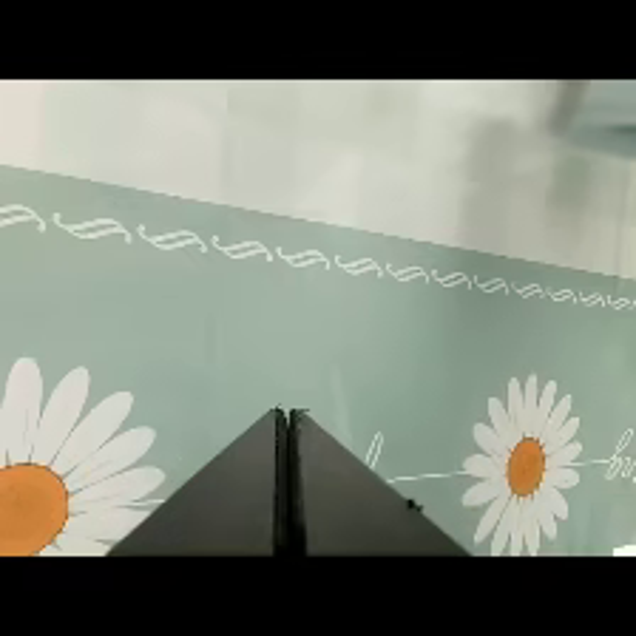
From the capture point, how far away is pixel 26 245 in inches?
10.21

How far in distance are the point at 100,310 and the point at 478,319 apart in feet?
0.74

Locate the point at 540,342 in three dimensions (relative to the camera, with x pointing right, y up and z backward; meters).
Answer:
(0.157, -0.008, -0.439)

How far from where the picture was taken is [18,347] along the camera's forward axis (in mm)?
259

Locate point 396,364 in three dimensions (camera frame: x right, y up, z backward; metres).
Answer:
(0.054, -0.019, -0.370)

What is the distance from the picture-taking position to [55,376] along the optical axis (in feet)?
0.88

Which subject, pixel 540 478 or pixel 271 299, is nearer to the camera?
pixel 271 299

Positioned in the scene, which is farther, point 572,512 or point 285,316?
point 572,512

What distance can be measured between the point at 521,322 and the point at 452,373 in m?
0.07

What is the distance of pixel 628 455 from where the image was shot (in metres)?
0.51

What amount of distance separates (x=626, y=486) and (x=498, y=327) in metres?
0.19

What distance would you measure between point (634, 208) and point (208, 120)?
1.104ft

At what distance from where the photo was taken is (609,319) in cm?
48.0

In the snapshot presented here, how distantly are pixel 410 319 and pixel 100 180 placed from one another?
181 mm

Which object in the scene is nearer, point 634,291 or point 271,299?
point 271,299

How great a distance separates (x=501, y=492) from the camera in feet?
1.40

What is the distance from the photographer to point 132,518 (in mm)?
289

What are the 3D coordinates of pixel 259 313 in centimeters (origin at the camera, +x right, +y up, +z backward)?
(-1.7, 0.7, -31.9)

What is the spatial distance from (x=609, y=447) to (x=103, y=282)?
1.263 feet

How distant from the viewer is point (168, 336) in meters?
0.29

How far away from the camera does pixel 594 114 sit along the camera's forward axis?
1.488 feet
